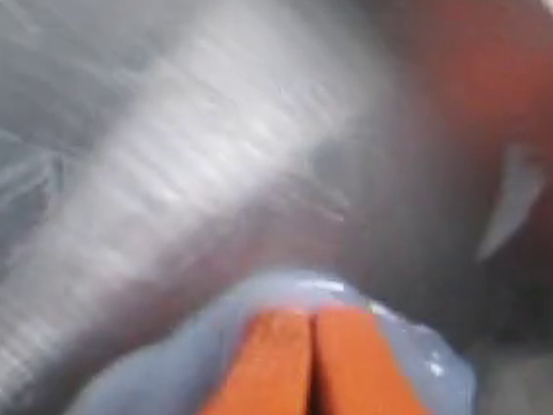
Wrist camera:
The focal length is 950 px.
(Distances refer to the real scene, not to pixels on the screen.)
Please determine how far apart the point at <99, 332> and the point at <169, 392> are.
0.01 meters

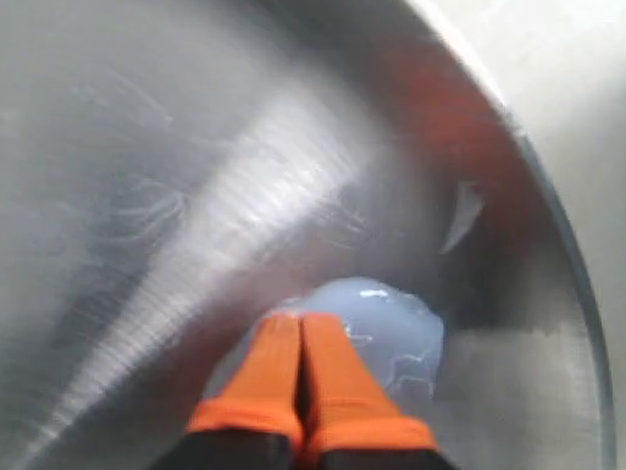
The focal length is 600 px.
Please determine how far apart the point at <437, 61> and the point at <337, 418> are.
0.07 meters

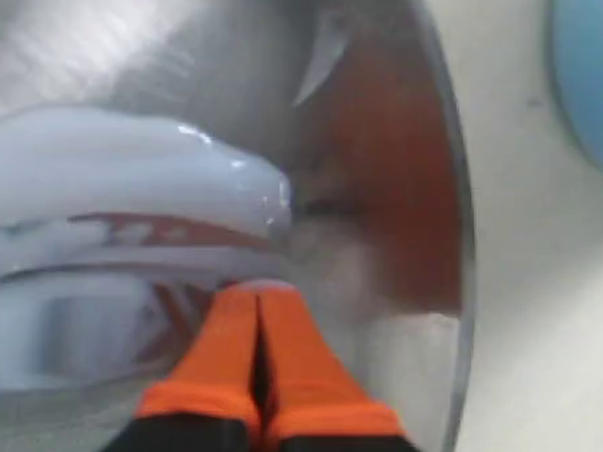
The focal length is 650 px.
Please determine how far apart the point at <400, 76> and the point at <233, 168> are.
0.04 meters

